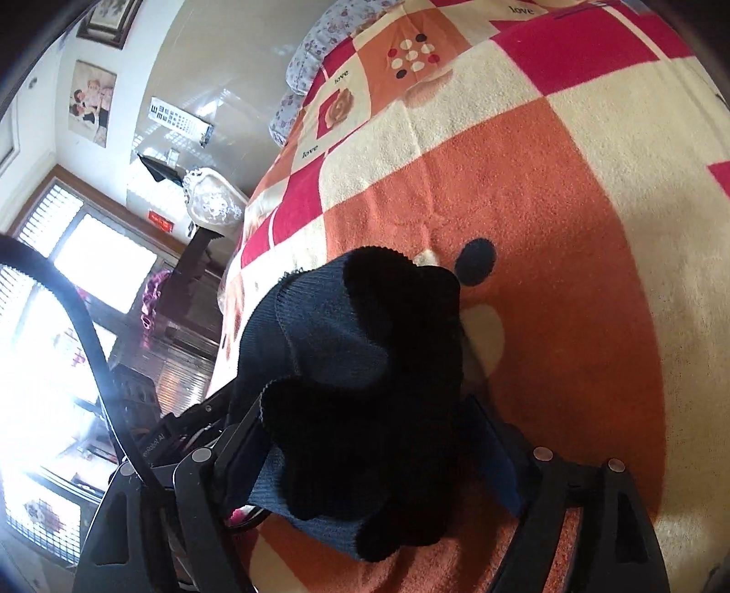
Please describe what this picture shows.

The picture shows a dark, ribbed knitted item lying on a bed with a colourful patterned cover, with black gripper parts in the foreground and a bright window in the background.

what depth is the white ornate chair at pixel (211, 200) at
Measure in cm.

Around 138.7 cm.

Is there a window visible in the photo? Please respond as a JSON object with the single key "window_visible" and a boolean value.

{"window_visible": true}

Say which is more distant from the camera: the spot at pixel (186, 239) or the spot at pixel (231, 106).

Looks like the spot at pixel (186, 239).

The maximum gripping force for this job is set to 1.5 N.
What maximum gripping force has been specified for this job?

1.5 N

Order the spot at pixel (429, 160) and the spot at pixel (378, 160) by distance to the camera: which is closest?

The spot at pixel (429, 160) sits closer.

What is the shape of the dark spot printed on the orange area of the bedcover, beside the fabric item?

Oval

